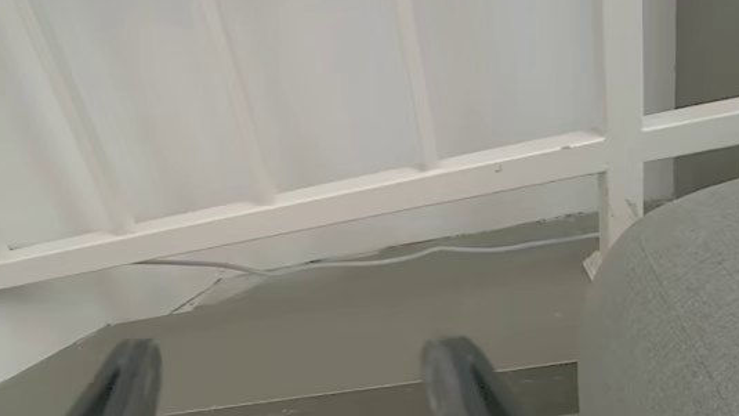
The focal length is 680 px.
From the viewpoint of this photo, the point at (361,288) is 38 inches away.
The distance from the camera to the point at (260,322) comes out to 37 inches.
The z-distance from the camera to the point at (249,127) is 31 inches.
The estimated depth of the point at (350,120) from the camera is 41 inches.
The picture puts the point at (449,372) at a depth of 4 inches.
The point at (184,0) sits 37 inches from the camera.
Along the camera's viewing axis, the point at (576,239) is 38 inches out.
